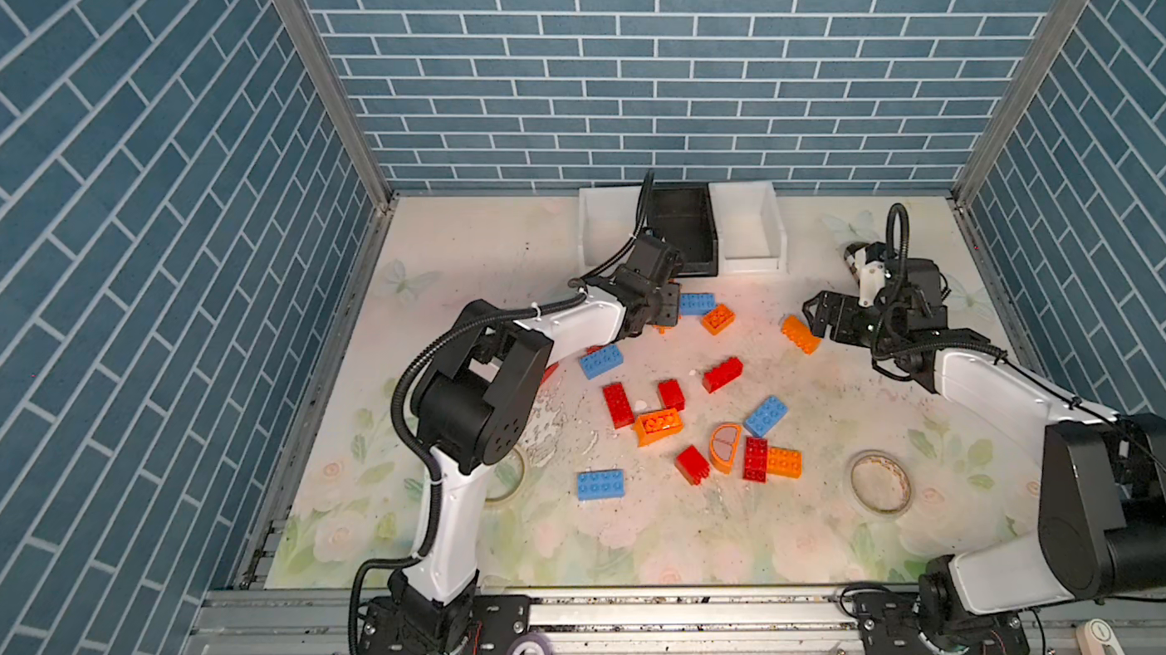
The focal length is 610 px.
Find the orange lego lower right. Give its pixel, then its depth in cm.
(786, 461), 87.0 cm
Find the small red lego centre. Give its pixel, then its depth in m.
(669, 393), 0.934 m
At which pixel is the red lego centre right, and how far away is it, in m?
(725, 373), 0.963 m
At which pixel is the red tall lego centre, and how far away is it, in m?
(617, 403), 0.929 m
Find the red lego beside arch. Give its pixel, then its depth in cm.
(755, 466), 86.9 cm
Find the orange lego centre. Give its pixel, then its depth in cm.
(650, 427), 89.5 cm
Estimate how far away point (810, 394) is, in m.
0.965
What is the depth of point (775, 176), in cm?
124.8
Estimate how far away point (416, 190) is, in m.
1.260
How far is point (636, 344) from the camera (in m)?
1.012
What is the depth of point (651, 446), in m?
0.905
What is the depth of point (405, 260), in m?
1.129
